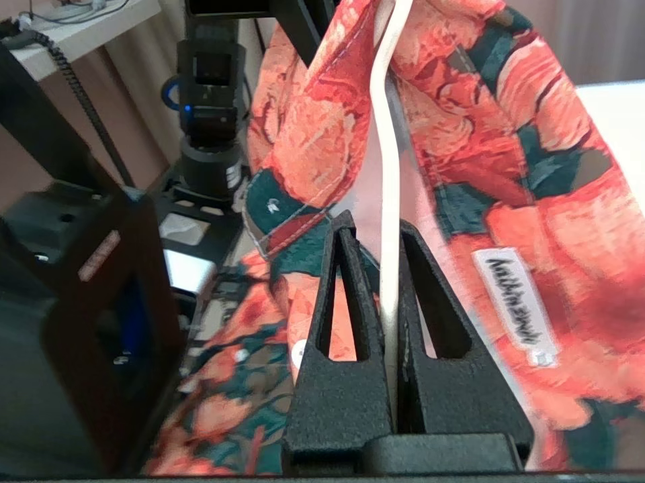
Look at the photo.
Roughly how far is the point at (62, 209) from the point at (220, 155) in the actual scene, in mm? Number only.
370
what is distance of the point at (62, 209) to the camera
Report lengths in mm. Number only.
290
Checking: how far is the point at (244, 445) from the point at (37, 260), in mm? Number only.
226
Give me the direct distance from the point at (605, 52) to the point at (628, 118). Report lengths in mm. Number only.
890
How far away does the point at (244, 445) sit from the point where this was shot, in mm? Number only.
374
